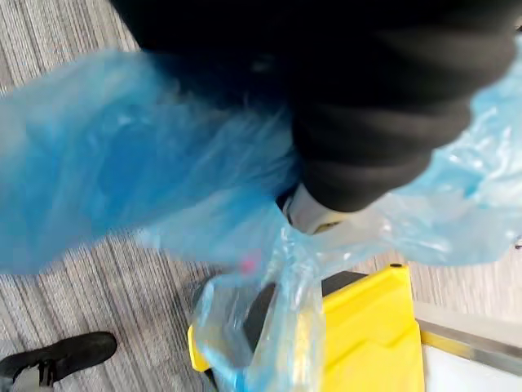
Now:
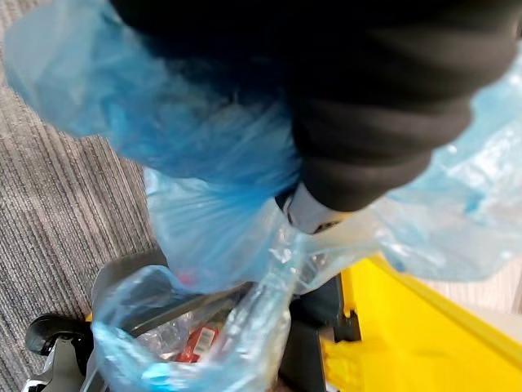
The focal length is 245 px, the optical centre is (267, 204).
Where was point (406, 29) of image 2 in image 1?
on the gripper
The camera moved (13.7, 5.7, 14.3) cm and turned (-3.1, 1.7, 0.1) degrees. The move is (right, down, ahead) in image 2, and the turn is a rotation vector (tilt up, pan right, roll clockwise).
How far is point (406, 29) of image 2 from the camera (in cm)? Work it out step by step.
Same point in image 1: it moves with the camera, so can't triangulate
Depth by eye ~ 4.1 cm
